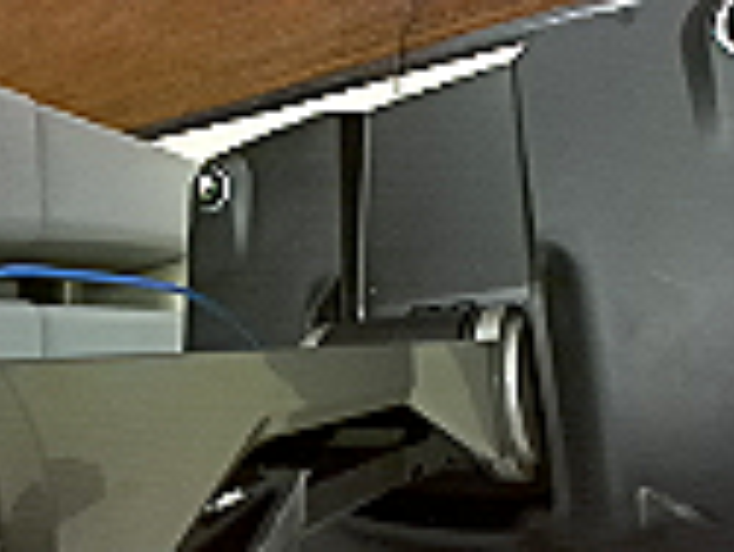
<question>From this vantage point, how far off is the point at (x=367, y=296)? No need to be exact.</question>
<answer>56 centimetres</answer>
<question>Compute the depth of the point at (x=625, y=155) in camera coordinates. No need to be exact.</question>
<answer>42 centimetres</answer>
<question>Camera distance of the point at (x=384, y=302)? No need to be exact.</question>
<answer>55 centimetres</answer>
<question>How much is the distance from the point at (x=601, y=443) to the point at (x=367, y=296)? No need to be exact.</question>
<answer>27 centimetres</answer>
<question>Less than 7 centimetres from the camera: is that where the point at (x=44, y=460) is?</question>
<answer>No</answer>
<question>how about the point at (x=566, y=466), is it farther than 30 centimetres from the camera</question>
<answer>Yes</answer>
